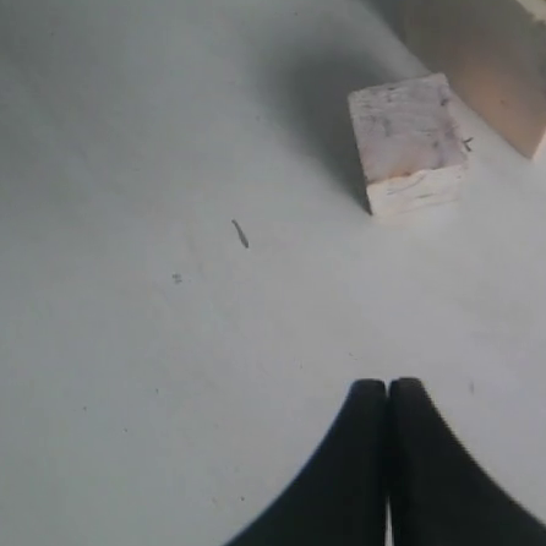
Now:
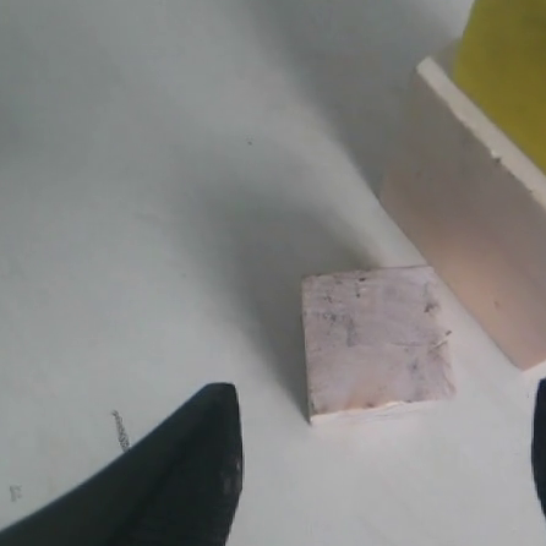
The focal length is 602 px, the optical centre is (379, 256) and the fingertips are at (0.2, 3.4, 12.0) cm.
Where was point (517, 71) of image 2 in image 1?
out of view
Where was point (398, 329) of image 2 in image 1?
[421, 121]
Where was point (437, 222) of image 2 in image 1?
[448, 44]
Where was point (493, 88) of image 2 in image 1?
out of view
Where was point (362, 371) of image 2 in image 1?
[398, 152]
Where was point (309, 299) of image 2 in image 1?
[354, 108]
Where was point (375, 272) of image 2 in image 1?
[400, 82]
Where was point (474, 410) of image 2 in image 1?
[494, 193]
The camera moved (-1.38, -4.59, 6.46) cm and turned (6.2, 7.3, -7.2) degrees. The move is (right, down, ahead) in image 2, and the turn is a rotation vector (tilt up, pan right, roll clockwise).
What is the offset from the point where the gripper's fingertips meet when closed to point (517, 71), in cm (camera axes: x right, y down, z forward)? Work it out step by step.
In image 1: out of view, so can't triangulate
Depth: about 13.2 cm
Right of the camera = (x - centre x) * depth / focal length = (517 - 379) * 13.2 / 602 = 3.0 cm
Down from the camera = (y - centre y) * depth / focal length = (71 - 256) * 13.2 / 602 = -4.1 cm
Offset = (right, down, depth) - fingertips = (3.0, -4.1, 13.2) - (0.2, 3.4, 12.0) = (2.8, -7.5, 1.2) cm
Would closing now pinch that exact spot? no
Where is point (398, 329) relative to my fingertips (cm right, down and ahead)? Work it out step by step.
In image 1: (421, 121)
Lens distortion: small
Without the rotation = (421, 121) rotated by (-6.2, -7.3, 7.2) degrees = (356, 190)
Shift in y = 190 - 329 = -139 px
Pixels from centre = 190 - 256 = -66 px
Depth = (focal length * move down - pixels from centre * move ahead) / shift = (602 * (-4.59) - (-66) * 6.46) / (-139) = (-2763.18 - (-426.36)) / (-139) = -2336.82 / (-139) = 16.8 cm
Right of the camera = (x - centre x) * depth / focal length = (398 - 379) * 16.8 / 602 = 0.5 cm
Down from the camera = (y - centre y) * depth / focal length = (329 - 256) * 16.8 / 602 = 2.0 cm
Offset = (right, down, depth) - fingertips = (0.5, 2.0, 16.8) - (0.2, 3.4, 12.0) = (0.3, -1.4, 4.8) cm
Would closing now pinch that exact spot? no
